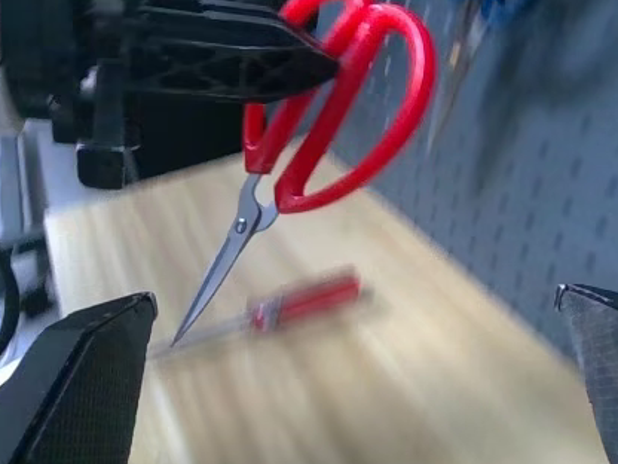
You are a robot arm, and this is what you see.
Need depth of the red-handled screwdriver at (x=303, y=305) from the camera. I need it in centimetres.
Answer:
40.9
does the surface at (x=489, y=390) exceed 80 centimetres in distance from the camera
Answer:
nope
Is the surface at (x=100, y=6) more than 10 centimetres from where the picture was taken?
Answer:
yep
